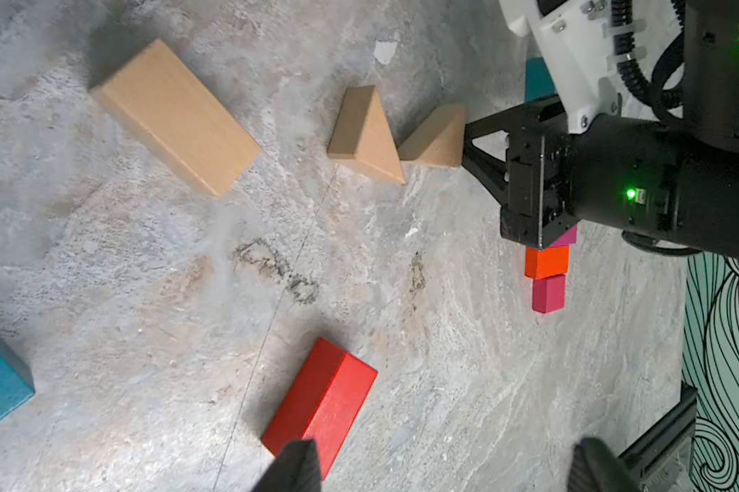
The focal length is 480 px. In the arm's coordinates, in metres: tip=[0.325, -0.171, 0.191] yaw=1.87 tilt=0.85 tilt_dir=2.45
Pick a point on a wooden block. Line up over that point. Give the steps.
Wooden block: at (157, 98)
Where the gripper would land: (176, 291)
Error right in the picture ≈ -0.012 m
Error up in the picture ≈ 0.080 m
Picture right, in the arm's axes = (cos(yaw), sin(yaw)) = (cos(1.87), sin(1.87)) = (-0.295, 0.956)
Picture up, in the arm's axes = (-sin(yaw), cos(yaw)) = (-0.956, -0.295)
Move = error right × picture right + error up × picture up = -0.012 × (-0.295, 0.956) + 0.080 × (-0.956, -0.295) = (-0.073, -0.035) m
Goal = tip + move = (0.325, -0.171) + (-0.073, -0.035) = (0.252, -0.206) m
Distance to move = √((-0.073)² + (-0.035)²) = 0.081 m
Already lined up (within 0.02 m)? 0.081 ≥ 0.02, so no
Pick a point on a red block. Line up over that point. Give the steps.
Red block: at (333, 383)
Where the gripper would land: (176, 291)
Error right in the picture ≈ 0.068 m
Error up in the picture ≈ -0.054 m
Picture right, in the arm's axes = (cos(yaw), sin(yaw)) = (cos(1.87), sin(1.87)) = (-0.295, 0.956)
Picture up, in the arm's axes = (-sin(yaw), cos(yaw)) = (-0.956, -0.295)
Move = error right × picture right + error up × picture up = 0.068 × (-0.295, 0.956) + (-0.054) × (-0.956, -0.295) = (0.032, 0.081) m
Goal = tip + move = (0.325, -0.171) + (0.032, 0.081) = (0.357, -0.090) m
Distance to move = √(0.032² + 0.081²) = 0.087 m
Already lined up (within 0.02 m)? 0.087 ≥ 0.02, so no
